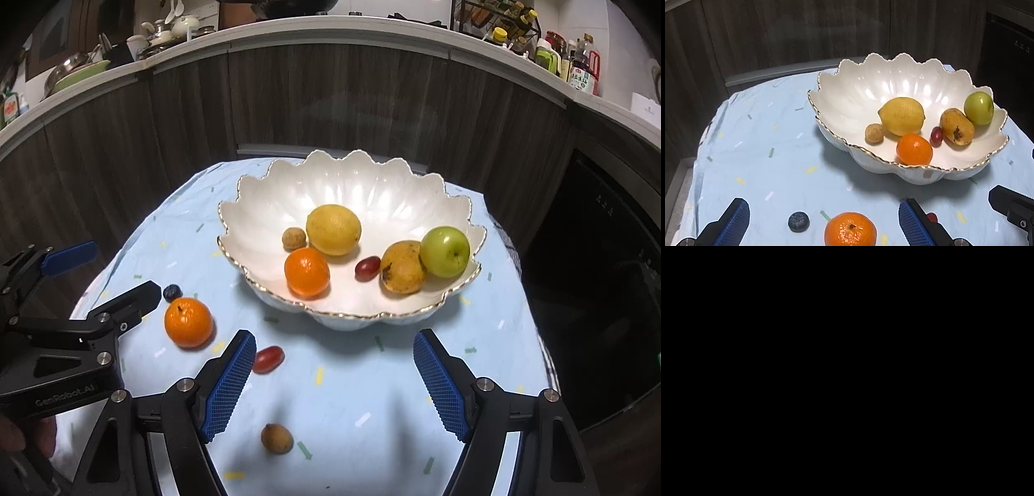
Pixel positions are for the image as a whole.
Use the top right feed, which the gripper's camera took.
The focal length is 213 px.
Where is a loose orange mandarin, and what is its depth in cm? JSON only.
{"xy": [850, 237], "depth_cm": 16.1}
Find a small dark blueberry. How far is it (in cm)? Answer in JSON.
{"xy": [798, 221], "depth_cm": 19.9}
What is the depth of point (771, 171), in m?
0.263
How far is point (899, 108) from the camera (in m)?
0.255
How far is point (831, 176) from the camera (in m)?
0.251
